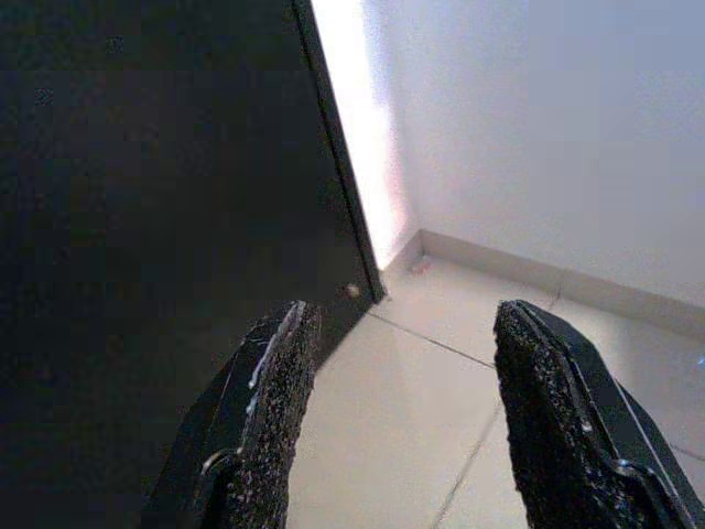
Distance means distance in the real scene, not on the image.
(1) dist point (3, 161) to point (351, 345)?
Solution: 788 mm.
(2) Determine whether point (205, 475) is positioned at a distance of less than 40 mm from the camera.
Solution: No.
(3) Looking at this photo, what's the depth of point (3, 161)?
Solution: 489 mm.
